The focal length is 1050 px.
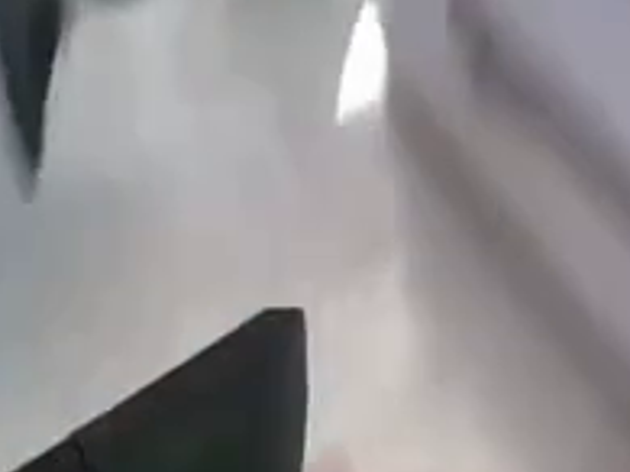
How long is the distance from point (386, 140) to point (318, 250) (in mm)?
80

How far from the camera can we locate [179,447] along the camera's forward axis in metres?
0.075

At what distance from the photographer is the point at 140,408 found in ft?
0.270

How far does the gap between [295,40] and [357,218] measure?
0.144m

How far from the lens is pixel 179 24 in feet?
2.090

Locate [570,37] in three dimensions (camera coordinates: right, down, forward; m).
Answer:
(0.086, -0.067, 0.342)

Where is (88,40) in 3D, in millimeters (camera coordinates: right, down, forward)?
(-131, -117, 638)

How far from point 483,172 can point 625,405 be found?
125 mm

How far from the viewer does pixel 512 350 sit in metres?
0.464

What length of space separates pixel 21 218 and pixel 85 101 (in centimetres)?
8.5

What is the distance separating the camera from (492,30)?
40.1 centimetres

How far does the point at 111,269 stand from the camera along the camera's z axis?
20.63 inches

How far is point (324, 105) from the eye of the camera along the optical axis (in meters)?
0.579

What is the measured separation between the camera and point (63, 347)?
498 mm

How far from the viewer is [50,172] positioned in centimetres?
57.1

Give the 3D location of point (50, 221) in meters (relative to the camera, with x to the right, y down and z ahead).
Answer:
(-0.131, -0.008, 0.549)
